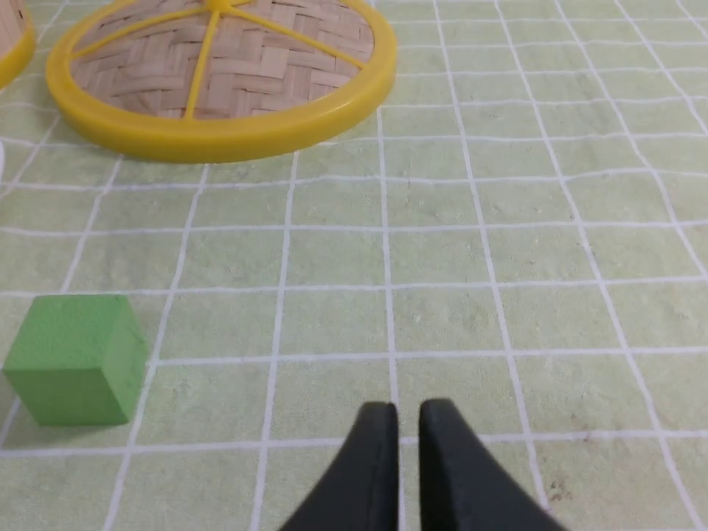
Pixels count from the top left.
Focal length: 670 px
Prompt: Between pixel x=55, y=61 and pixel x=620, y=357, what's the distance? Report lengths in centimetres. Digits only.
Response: 37.5

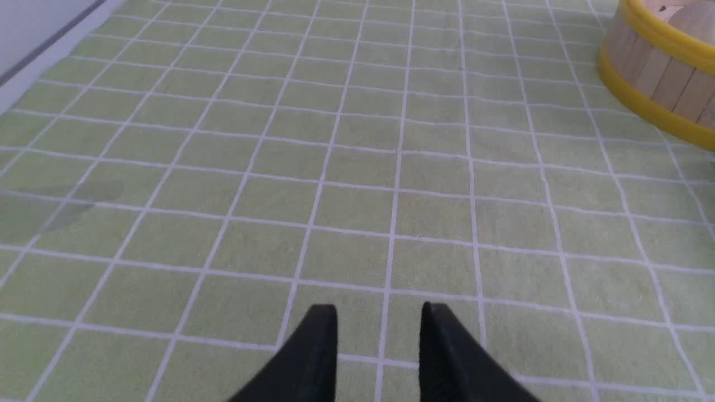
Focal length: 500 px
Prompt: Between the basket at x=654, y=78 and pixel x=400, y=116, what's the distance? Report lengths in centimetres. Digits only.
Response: 19.2

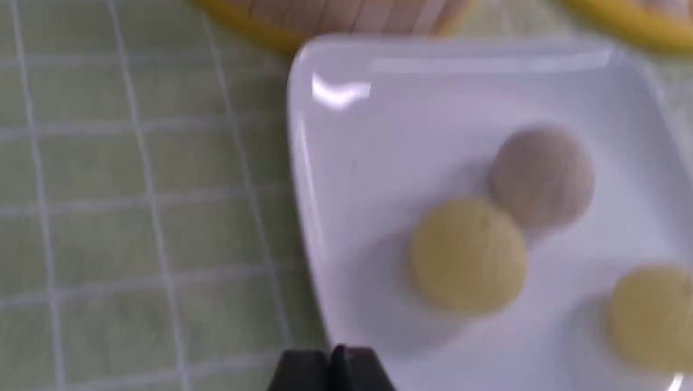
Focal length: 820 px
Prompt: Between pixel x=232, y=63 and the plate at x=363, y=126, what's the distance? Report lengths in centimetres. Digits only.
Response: 7.7

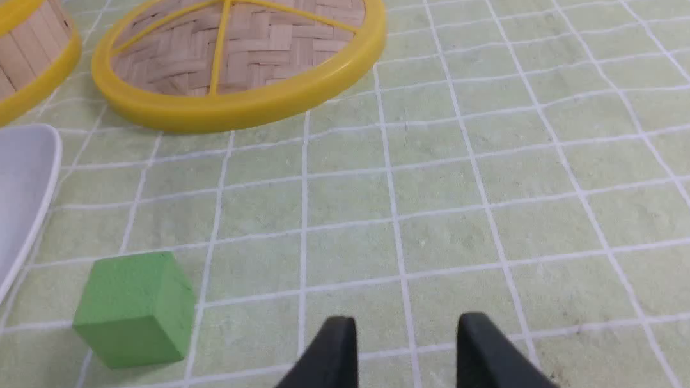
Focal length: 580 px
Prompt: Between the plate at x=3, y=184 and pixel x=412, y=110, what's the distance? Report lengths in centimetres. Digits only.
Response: 25.0

